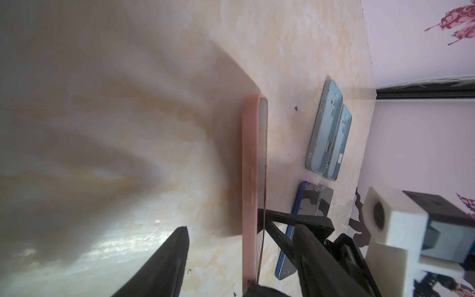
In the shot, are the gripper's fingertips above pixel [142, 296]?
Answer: Yes.
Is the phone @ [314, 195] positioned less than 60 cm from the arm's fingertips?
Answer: Yes.
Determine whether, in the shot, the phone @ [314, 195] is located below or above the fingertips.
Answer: Above.
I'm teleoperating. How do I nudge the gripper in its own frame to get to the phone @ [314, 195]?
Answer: Right 13.6 cm; down 12.9 cm; forward 16.7 cm.
